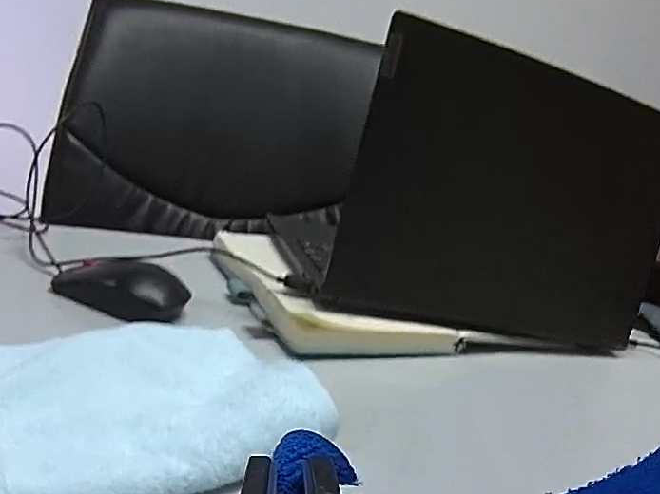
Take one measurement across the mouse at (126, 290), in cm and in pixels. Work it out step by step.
Physical size ≈ 10.7 cm
Endpoints: (51, 290), (188, 290)
Size in the image = 188 - 51 = 137 px
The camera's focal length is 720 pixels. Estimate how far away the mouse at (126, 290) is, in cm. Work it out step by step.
Distance = focal length · physical size / size in the image = 720 · 10.7 / 137 = 56.2 cm
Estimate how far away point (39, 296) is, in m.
0.521
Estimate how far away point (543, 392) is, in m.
0.531
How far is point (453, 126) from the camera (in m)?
0.508
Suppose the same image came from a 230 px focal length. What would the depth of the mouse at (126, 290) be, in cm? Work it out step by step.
Distance = focal length · physical size / size in the image = 230 · 10.7 / 137 = 18.0 cm
